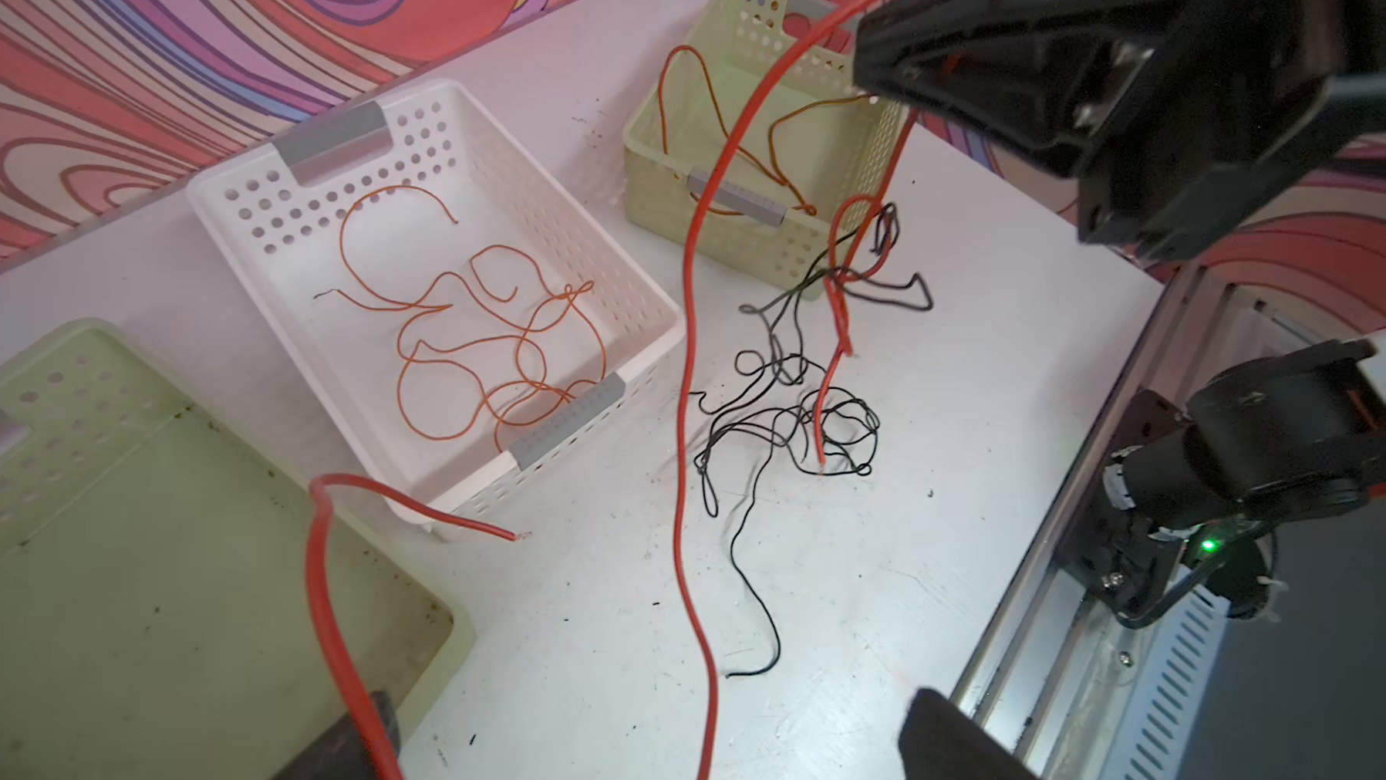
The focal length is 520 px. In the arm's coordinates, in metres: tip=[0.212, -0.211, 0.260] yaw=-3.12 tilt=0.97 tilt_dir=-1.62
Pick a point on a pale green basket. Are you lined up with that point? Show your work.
Pale green basket: pixel (118, 680)
Going straight down, the gripper lands at: (603, 730)
Error right in the image ≈ -0.279 m
Error up in the image ≈ 0.025 m
Image right, in the arm's axes = (cos(yaw), sin(yaw)) = (cos(-3.12), sin(-3.12)) = (-1.000, -0.022)
Image up, in the arm's axes = (-sin(yaw), cos(yaw)) = (0.022, -1.000)
Move = error right * image right + error up * image up = -0.279 * (-1.000, -0.022) + 0.025 * (0.022, -1.000) = (0.280, -0.019) m
Target = tip + move = (0.212, -0.211) + (0.280, -0.019) = (0.492, -0.230) m
Distance to move = sqrt(0.280^2 + (-0.019)^2) = 0.281 m
Lined up (within 0.02 m)? 0.281 >= 0.02, so no
